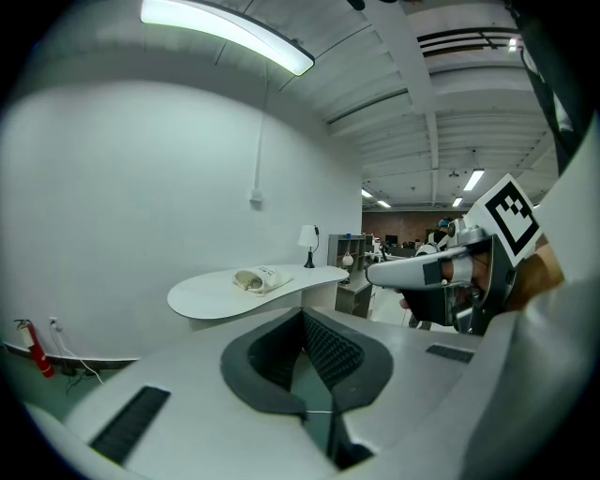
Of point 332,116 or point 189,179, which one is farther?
point 332,116

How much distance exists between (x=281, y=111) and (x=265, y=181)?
835 mm

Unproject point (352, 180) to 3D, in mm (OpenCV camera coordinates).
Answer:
(844, -965, 2112)

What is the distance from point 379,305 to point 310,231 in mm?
2229

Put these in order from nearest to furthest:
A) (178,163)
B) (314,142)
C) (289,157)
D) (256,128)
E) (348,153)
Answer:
1. (178,163)
2. (256,128)
3. (289,157)
4. (314,142)
5. (348,153)

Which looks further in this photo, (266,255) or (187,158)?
(266,255)

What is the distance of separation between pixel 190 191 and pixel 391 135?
2685 millimetres

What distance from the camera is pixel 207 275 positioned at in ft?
2.702

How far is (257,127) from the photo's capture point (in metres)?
1.020

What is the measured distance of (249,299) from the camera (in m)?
0.593

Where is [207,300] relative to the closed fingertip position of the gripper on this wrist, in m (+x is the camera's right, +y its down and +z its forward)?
(-0.420, 0.215, 0.421)

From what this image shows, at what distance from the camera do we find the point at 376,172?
3.009 metres

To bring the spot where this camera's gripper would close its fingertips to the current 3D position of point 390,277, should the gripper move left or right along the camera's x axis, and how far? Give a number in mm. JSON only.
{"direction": "right", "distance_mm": 79}

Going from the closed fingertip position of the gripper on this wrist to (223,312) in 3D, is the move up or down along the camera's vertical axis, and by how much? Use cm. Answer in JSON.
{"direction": "down", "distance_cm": 22.4}

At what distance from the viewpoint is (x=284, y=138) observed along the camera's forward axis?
3.978ft

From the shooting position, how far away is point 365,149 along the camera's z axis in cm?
221.6

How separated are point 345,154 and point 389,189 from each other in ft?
9.752

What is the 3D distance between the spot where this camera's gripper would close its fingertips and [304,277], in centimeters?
85.2

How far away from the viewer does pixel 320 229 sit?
1.644 m

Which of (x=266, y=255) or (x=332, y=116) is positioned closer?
(x=266, y=255)

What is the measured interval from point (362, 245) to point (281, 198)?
5.147ft

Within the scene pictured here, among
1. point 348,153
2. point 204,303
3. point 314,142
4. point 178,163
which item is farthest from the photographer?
point 348,153

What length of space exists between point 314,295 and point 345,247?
3.383ft

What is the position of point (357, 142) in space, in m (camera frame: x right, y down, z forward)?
(0.975, -1.683, 2.044)

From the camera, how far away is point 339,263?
1758 millimetres

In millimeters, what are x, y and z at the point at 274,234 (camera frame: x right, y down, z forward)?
(-236, -45, 1240)

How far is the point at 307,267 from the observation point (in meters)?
1.201
